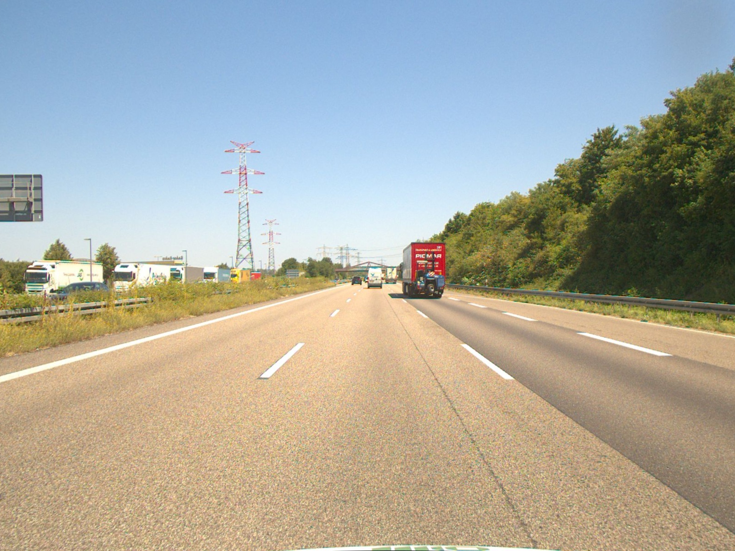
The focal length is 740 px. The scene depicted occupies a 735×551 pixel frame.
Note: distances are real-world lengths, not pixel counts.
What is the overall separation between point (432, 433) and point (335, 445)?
1.01 m

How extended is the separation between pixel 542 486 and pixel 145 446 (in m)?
3.48

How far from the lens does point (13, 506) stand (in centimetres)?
495

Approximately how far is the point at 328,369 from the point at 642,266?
3200 centimetres

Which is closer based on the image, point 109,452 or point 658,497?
point 658,497

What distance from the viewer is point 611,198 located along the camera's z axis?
43160mm

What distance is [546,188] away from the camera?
73.8 metres

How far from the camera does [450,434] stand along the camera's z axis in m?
7.21

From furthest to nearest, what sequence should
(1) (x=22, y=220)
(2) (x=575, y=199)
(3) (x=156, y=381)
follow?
(2) (x=575, y=199) > (1) (x=22, y=220) > (3) (x=156, y=381)

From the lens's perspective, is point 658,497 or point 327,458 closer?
point 658,497

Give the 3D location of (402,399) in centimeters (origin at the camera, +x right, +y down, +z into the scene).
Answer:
(44, 150, 939)

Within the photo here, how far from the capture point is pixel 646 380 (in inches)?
432

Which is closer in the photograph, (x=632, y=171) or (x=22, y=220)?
(x=632, y=171)

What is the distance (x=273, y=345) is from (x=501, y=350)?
4985mm

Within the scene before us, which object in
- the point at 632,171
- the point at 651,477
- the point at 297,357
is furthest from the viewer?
the point at 632,171

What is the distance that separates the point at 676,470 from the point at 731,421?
7.98ft

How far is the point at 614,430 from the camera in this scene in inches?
290

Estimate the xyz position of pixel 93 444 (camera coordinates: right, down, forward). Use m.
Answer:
(-2.50, 1.47, 6.86)

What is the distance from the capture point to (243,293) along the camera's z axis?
42.9 meters

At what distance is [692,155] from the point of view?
36.8 m

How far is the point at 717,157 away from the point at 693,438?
84.1 feet

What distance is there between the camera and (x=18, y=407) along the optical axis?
28.7 feet

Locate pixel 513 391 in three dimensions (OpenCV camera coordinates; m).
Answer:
(1.99, 1.50, 10.03)
